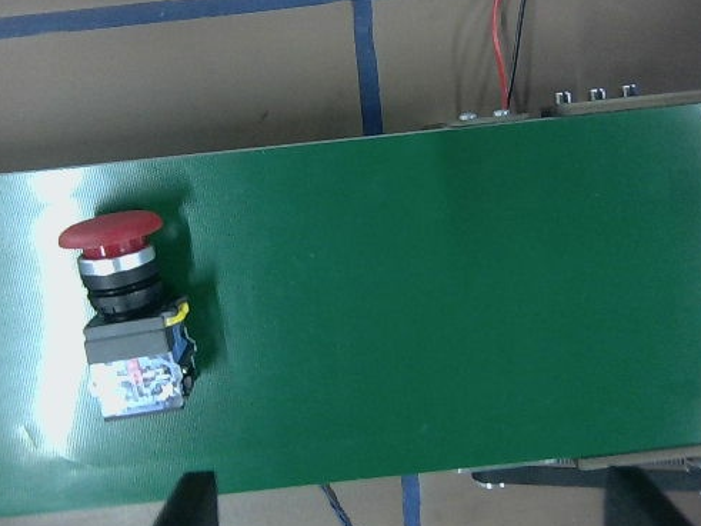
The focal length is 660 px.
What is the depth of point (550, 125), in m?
0.276
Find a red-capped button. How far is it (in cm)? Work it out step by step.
Location: (106, 236)
Opposite edges: (59, 244), (160, 227)
Apparent size = √((160 − 59)² + (244 − 227)²) = 102 px
Physical size ≈ 3.9 cm
Distance from the camera = focal length × physical size / apparent size = 660 × 3.9 / 102 = 25.2 cm
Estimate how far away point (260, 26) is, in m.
0.334
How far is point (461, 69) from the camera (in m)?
0.340
